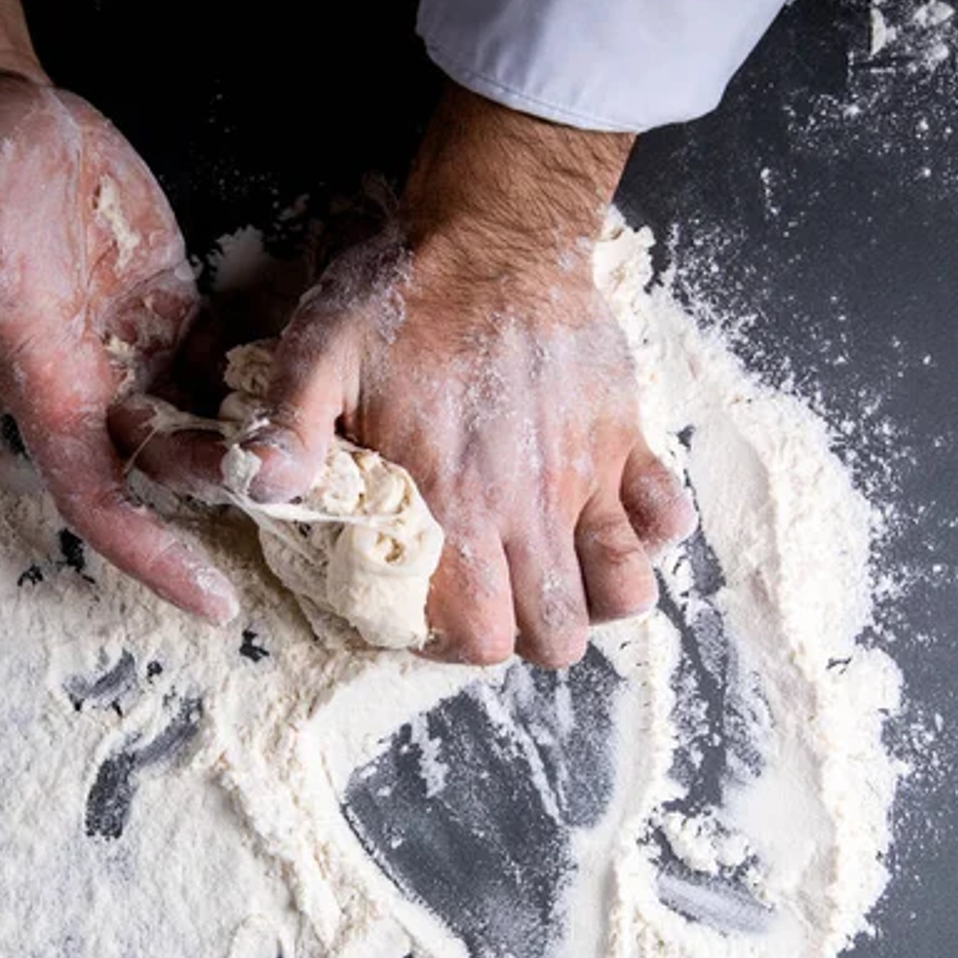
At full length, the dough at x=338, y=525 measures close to 100 millimetres.
